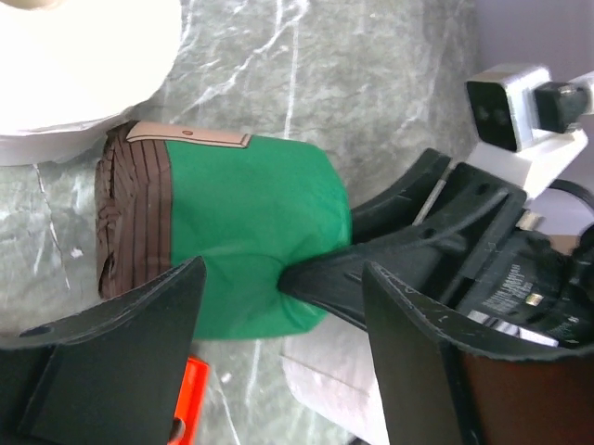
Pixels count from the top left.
is the surface at column 264, row 103 nearer to camera compared to the roll @ column 246, row 218
Answer: No
Along the viewing direction, how far away is the surface at column 171, row 257 in centimetres? Digits only.
Answer: 15.6
depth check: the surface at column 108, row 313 vs the surface at column 496, row 184, which is farther
Answer: surface at column 496, row 184
Would the surface at column 226, row 14 be more than 15 centimetres from the camera in this shot?
Answer: Yes
